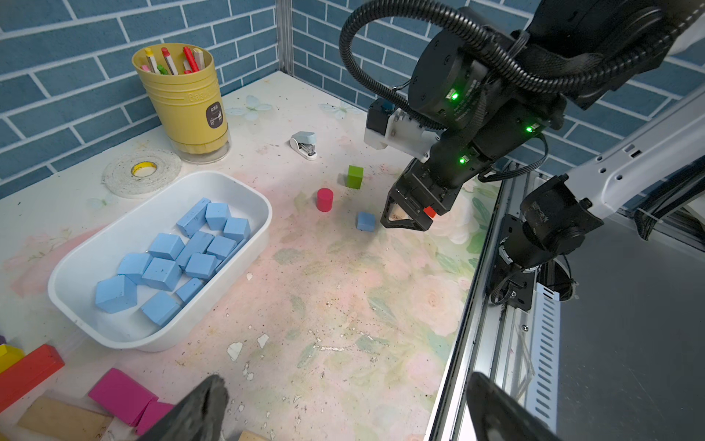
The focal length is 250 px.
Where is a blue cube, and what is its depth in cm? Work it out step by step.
Pixel: (116, 290)
Endpoints: (110, 278), (121, 310)
Apparent size = sqrt((121 - 110)^2 + (310 - 278)^2) = 34 px
Actual size: about 4.0 cm
Depth = focal length * actual size / apparent size = 250 * 4.0 / 34 = 29.4 cm
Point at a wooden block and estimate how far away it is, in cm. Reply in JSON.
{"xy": [55, 418], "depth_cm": 24.7}
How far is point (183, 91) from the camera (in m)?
0.383
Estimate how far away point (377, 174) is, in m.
0.550
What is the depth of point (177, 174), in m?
0.461
